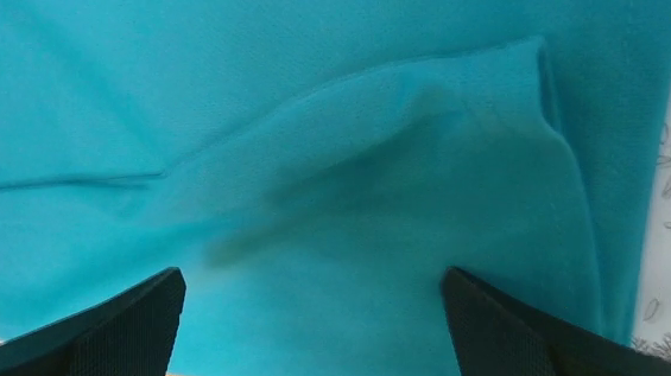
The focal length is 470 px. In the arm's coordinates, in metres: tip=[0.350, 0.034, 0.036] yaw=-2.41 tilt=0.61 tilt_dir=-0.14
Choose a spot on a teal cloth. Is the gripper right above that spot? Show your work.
Teal cloth: at (310, 119)
Going straight down, the gripper lands at: (337, 251)
Gap right in the picture ≈ -0.007 m
Gap up in the picture ≈ 0.048 m
Picture right, in the arm's axes = (cos(yaw), sin(yaw)) = (cos(-2.41), sin(-2.41)) = (-0.744, -0.668)
Picture up, in the arm's axes = (-sin(yaw), cos(yaw)) = (0.668, -0.744)
Move = gap right · picture right + gap up · picture up = -0.007 · (-0.744, -0.668) + 0.048 · (0.668, -0.744) = (0.037, -0.031) m
Target = tip + move = (0.350, 0.034) + (0.037, -0.031) = (0.387, 0.003) m
Distance to move = √(0.037² + (-0.031)²) = 0.048 m
Lined up (within 0.02 m)? 0.048 ≥ 0.02, so no
